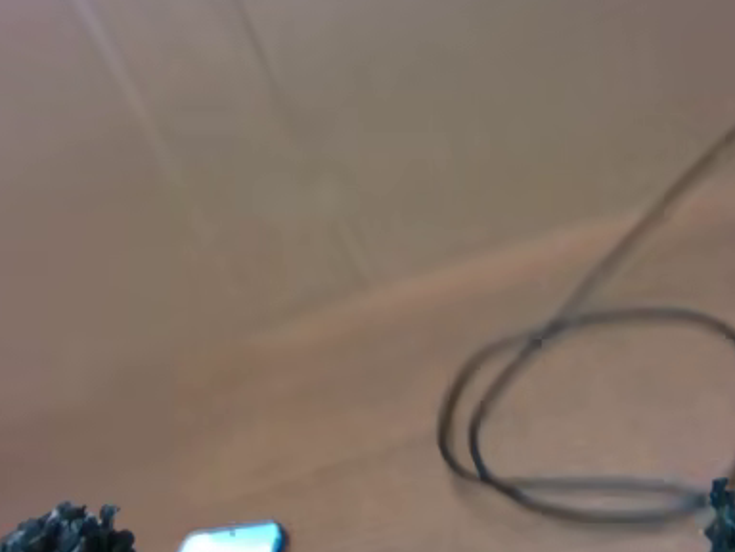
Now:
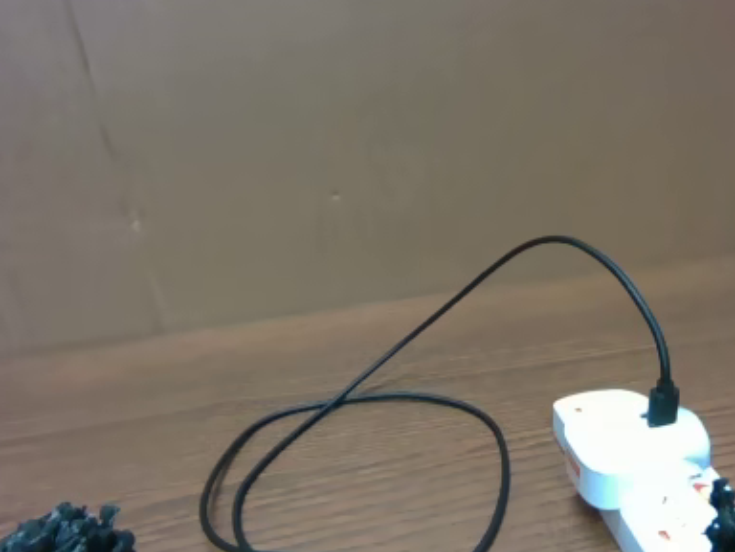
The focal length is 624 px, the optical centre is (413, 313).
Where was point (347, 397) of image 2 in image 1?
[565, 321]
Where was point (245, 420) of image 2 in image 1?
[461, 359]
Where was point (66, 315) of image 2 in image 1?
[285, 283]
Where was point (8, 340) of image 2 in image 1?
[243, 313]
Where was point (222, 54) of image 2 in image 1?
[381, 0]
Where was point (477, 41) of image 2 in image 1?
out of view
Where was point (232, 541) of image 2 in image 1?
[474, 471]
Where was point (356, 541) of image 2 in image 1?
[600, 462]
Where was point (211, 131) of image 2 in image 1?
[383, 81]
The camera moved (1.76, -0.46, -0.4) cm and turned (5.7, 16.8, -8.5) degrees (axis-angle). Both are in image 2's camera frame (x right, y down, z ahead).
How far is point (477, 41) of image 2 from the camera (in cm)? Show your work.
Same point in image 1: out of view, so can't triangulate
Estimated depth: about 55.4 cm
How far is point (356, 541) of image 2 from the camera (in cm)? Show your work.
Same point in image 1: (600, 462)
Lens distortion: small
Corrected for the turn = (600, 462) rotated by (-5.7, -16.8, 8.5) degrees = (387, 535)
Parallax in x = 387 - 356 = 31 px
Pixels from centre = 387 - 413 = -26 px
Depth = (focal length * move right - pixels from centre * move ahead) / parallax = (624 * 1.76 - (-26) * (-0.4)) / 31 = (1098.24 - 10.4) / 31 = 1087.84 / 31 = 35.1 cm
